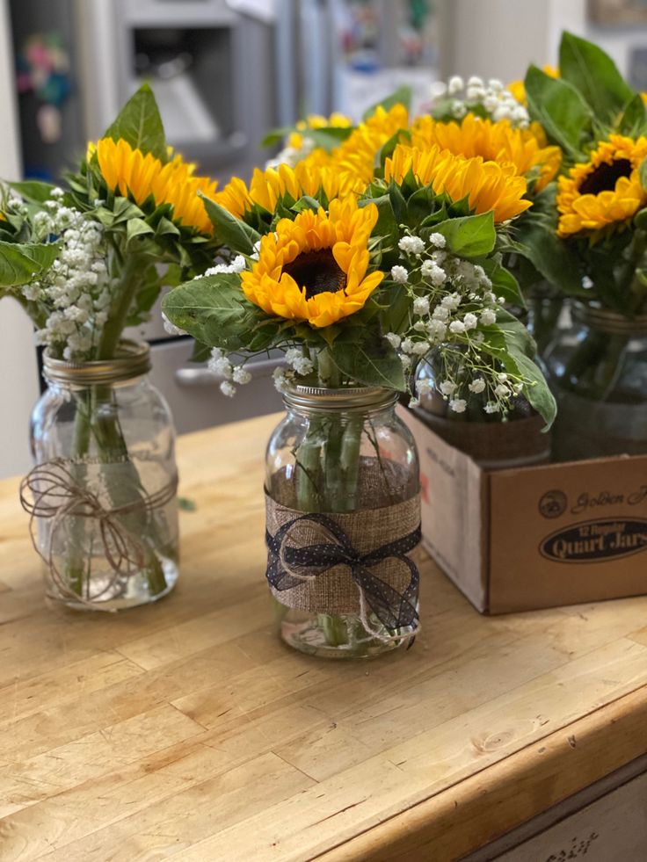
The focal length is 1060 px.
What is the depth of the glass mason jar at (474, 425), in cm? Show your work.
Opposite edges: (419, 396), (550, 452)
Physical size ≈ 13.1 cm
Size in pixels = √((550 − 419)² + (452 − 396)²) = 142 px
Depth = focal length × physical size ÷ size in pixels = 1060 × 13.1 ÷ 142 = 97.8 cm
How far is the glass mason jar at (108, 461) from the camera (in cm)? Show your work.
Opposite edges: (120, 345), (118, 610)
Physical size ≈ 23.0 cm
Size in pixels = √((120 − 118)² + (610 − 345)²) = 265 px
Depth = focal length × physical size ÷ size in pixels = 1060 × 23.0 ÷ 265 = 92.0 cm
